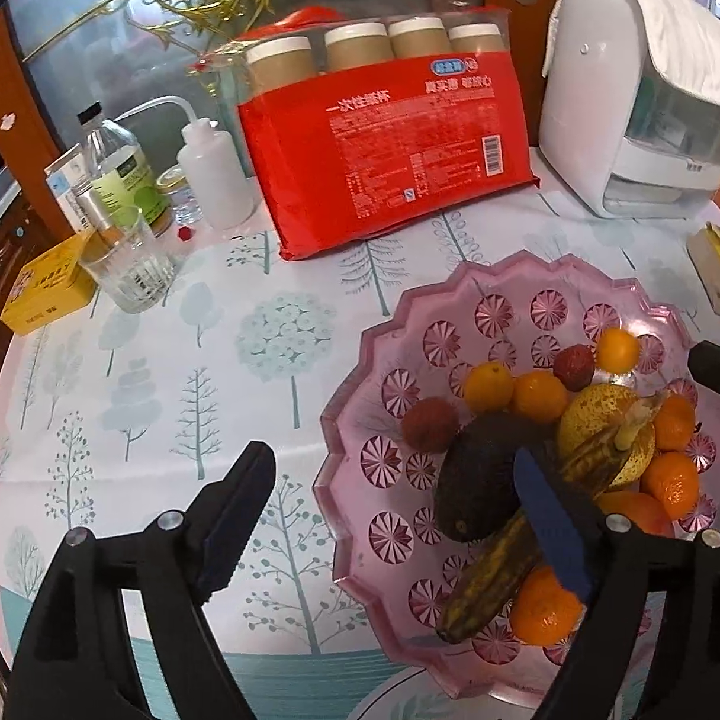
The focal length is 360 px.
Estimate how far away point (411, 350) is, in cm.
22.1
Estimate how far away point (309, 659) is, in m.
0.17
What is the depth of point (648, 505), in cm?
14.4
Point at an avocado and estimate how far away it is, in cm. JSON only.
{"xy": [476, 478], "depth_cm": 17.8}
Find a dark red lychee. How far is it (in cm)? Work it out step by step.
Location: (432, 425)
Edges: (412, 449), (446, 401)
Span in the image = sqrt((446 - 412)^2 + (449 - 401)^2) = 59 px
Physical span ≈ 3.5 cm
Distance = focal length * physical span / span in the image = 360 * 3.5 / 59 = 21.4 cm
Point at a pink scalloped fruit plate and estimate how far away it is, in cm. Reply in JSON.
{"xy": [518, 292], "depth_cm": 24.0}
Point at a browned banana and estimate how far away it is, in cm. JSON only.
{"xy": [512, 567], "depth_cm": 15.0}
